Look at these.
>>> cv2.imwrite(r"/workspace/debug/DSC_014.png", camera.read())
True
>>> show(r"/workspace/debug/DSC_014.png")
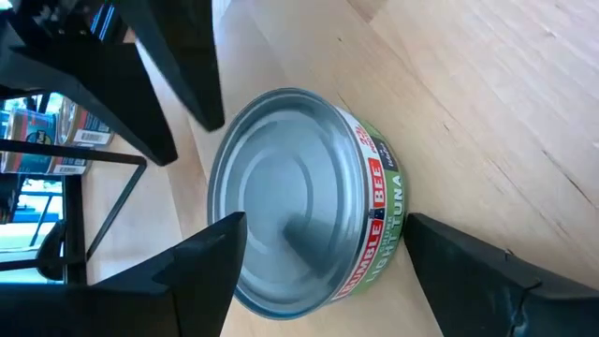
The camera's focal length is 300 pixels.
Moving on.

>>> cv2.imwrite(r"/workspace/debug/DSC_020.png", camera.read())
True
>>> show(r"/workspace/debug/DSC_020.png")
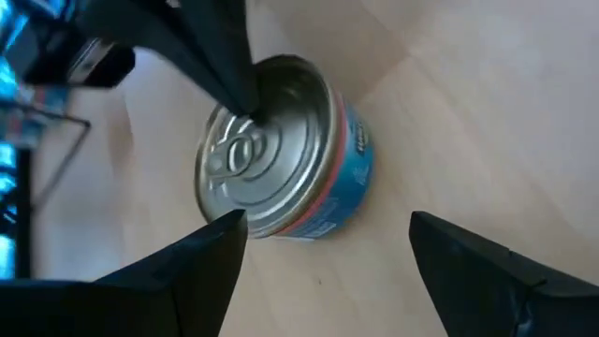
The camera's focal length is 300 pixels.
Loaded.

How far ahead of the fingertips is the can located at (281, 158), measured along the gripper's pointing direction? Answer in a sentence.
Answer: In the pointing direction, the distance still to close between the jaws and the can located at (281, 158) is 2.5 cm.
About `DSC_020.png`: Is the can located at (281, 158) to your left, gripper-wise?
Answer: yes
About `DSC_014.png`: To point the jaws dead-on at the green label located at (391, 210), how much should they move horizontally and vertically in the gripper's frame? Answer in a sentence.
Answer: The alignment correction needed for the green label located at (391, 210) in the end effector's frame is 1.8 cm right and 1.1 cm up.
